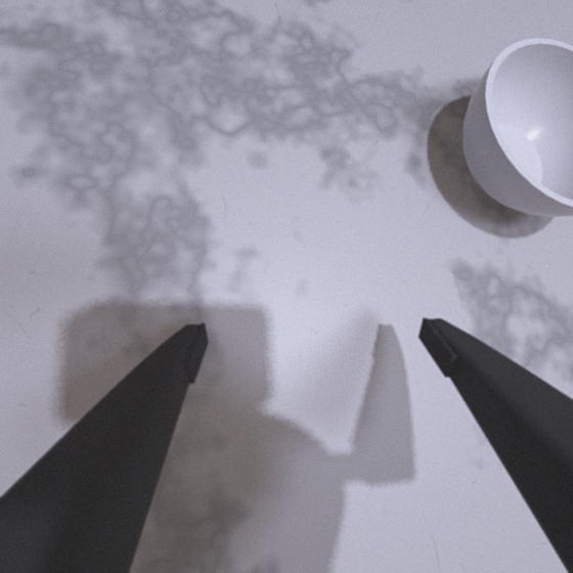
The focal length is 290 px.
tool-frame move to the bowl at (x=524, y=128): Right 4.9 inches; up 2.6 inches; forward 3.7 inches
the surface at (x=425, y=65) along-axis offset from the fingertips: 4.5 inches
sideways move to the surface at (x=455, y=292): Right 2.9 inches
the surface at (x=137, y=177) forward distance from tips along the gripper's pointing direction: 1.8 inches
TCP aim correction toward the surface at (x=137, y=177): Left 2.9 inches; up 1.9 inches
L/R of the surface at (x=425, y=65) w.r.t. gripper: Right
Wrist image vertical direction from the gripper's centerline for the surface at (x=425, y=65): Up
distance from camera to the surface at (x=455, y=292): 5.5 inches
